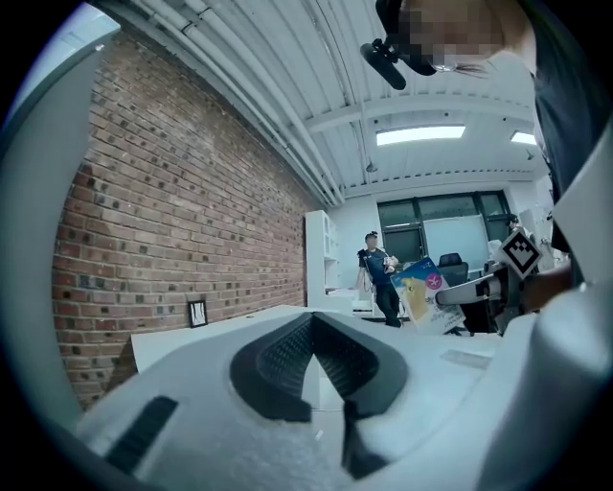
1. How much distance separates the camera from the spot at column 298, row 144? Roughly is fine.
about 1.5 m
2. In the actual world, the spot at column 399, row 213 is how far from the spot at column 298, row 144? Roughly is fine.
about 2.6 m
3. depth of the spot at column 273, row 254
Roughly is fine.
about 1.4 m
